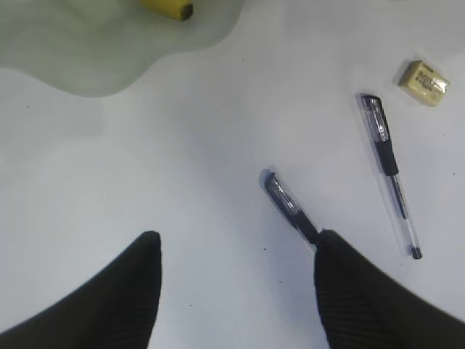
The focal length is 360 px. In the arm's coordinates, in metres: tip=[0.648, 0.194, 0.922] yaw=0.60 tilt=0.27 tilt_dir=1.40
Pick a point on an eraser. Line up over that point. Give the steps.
Eraser: at (423, 81)
Going straight down, the gripper lands at: (200, 171)
Offset right in the picture: about 0.170 m
Offset up in the picture: about 0.066 m
Picture right, in the arm's axes = (cos(yaw), sin(yaw)) = (cos(0.60), sin(0.60)) = (0.825, 0.565)
Picture up, in the arm's axes = (-sin(yaw), cos(yaw)) = (-0.565, 0.825)
Move = offset right * picture right + offset up * picture up = 0.170 * (0.825, 0.565) + 0.066 * (-0.565, 0.825) = (0.103, 0.150) m
Target = tip + move = (0.648, 0.194) + (0.103, 0.150) = (0.751, 0.344) m
Length of the move = sqrt(0.103^2 + 0.150^2) = 0.182 m
Lined up to begin with (within 0.02 m)? 0.182 >= 0.02, so no
